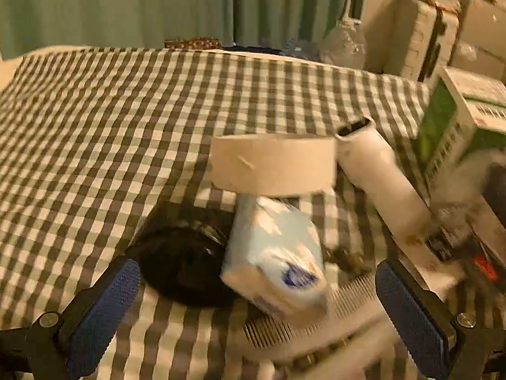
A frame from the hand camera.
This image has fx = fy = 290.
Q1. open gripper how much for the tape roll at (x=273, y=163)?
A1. That'd be about 1.3 inches.

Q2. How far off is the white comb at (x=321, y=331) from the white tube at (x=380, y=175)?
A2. Around 4.5 inches, point to point.

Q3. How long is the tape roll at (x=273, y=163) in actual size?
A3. I'd put the tape roll at (x=273, y=163) at 2.9 inches.

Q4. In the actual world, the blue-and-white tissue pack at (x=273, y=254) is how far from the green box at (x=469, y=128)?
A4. My estimate is 6.3 inches.

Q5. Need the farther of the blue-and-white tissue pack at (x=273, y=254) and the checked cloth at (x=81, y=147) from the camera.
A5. The checked cloth is further.

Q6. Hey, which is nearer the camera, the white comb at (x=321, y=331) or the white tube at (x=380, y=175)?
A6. Going with the white comb.

